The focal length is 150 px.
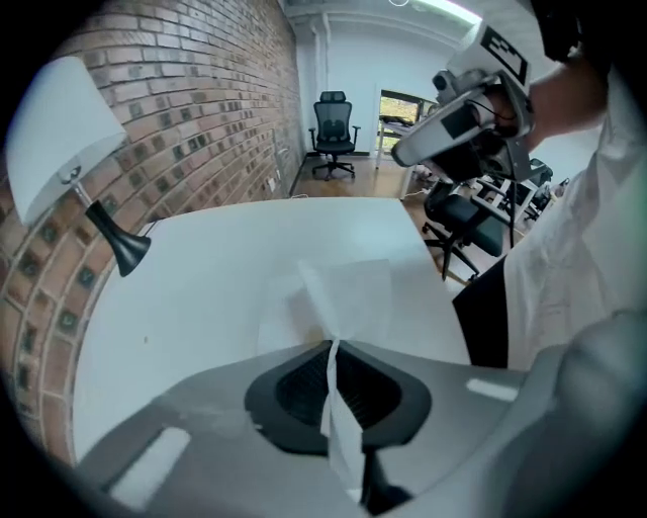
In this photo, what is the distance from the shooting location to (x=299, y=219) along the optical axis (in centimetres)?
20.2

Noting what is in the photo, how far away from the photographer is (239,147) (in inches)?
25.00

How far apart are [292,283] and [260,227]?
4.17 inches

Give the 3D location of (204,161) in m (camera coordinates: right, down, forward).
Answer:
(-0.487, -0.405, 0.434)

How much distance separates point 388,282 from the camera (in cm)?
13.9

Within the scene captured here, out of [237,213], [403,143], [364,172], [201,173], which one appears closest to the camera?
[403,143]

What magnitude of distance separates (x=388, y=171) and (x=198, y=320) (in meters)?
2.85

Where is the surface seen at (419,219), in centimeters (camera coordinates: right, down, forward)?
(96.2, -48.4, 145.9)

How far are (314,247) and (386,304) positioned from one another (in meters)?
0.10

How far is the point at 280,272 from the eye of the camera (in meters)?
0.15

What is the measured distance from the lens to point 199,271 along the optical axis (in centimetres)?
15.3

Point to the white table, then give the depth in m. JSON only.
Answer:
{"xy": [223, 274], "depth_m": 0.150}

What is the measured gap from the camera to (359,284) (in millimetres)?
138

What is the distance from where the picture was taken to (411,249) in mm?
164

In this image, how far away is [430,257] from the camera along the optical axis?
15.6 centimetres

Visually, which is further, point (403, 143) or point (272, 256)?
point (272, 256)

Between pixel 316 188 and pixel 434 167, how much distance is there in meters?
1.89

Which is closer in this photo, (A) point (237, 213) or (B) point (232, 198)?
(A) point (237, 213)

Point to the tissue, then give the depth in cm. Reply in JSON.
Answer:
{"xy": [349, 294], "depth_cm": 13.9}
